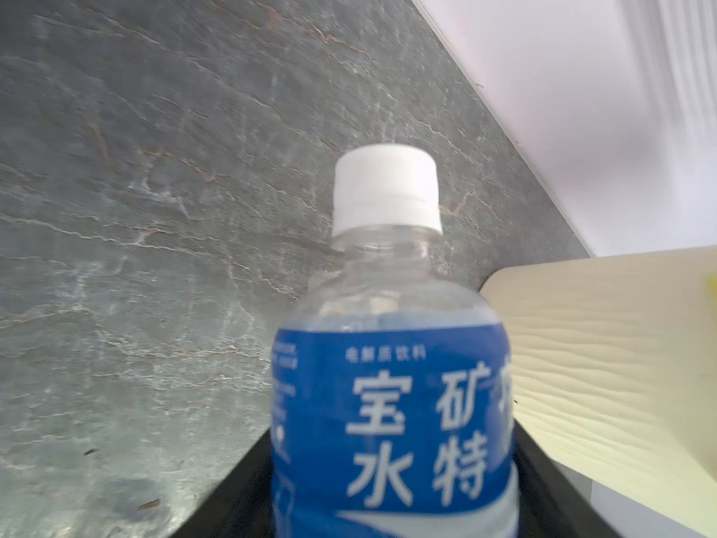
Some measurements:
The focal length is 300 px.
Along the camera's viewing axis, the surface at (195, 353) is 0.218m out.
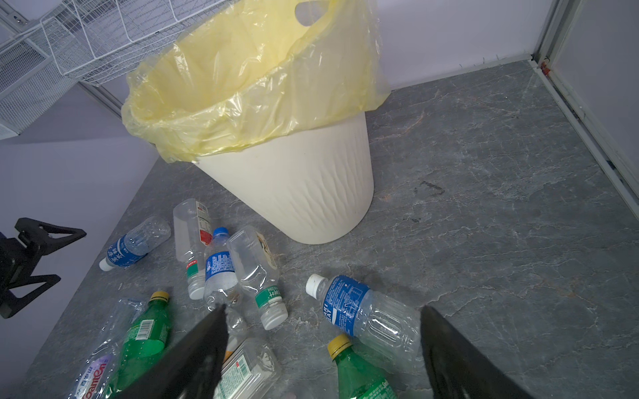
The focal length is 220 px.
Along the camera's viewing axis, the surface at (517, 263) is 0.304m out.
